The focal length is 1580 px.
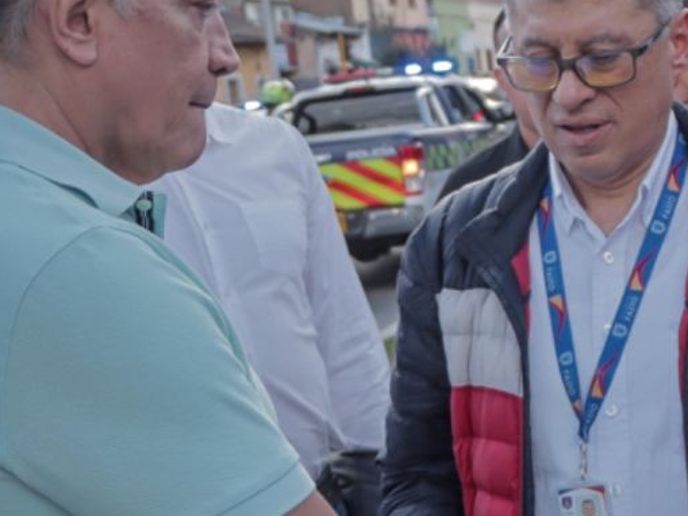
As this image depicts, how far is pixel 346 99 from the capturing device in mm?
16949

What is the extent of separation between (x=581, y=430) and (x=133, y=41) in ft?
3.94

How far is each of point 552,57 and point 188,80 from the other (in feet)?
3.74

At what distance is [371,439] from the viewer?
420 centimetres

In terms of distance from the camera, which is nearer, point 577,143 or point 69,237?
point 69,237

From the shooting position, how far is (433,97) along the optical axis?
16727mm

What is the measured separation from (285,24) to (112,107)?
6619 cm

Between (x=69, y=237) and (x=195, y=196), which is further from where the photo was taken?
(x=195, y=196)

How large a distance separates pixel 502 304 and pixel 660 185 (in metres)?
0.38

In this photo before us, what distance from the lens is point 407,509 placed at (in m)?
3.09

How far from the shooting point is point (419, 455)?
313 cm

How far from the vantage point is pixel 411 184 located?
51.6 feet

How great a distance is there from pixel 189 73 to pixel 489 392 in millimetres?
1073

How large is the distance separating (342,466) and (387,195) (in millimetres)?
11924

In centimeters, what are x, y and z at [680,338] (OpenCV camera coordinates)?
(60, 14, 278)

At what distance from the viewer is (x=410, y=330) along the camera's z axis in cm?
313

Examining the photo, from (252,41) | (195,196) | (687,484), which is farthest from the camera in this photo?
(252,41)

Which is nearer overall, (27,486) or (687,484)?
(27,486)

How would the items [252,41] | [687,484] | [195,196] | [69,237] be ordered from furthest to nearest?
[252,41] → [195,196] → [687,484] → [69,237]

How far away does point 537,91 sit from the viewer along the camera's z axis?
305 centimetres

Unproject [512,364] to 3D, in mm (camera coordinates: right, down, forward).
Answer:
(309, 194, 2878)

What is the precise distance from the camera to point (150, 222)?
2121 millimetres

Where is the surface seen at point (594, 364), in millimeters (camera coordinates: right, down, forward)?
(453, 192, 2842)
